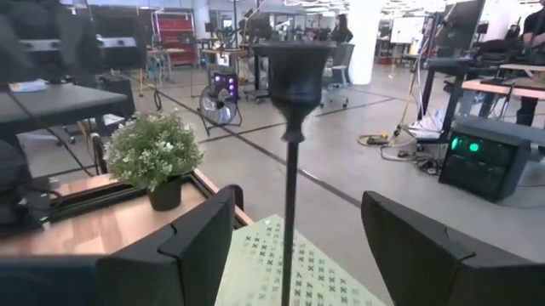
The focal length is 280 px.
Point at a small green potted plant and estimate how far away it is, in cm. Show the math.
Location: (154, 154)
Endpoints: (133, 186), (182, 121)
Size in pixels = √((182 − 133)² + (186 − 121)²) = 81 px
Physical size ≈ 15.5 cm
Depth = focal length × physical size ÷ size in pixels = 280 × 15.5 ÷ 81 = 53.6 cm
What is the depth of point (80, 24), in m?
0.256
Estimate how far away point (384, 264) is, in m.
0.088
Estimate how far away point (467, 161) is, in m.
2.079
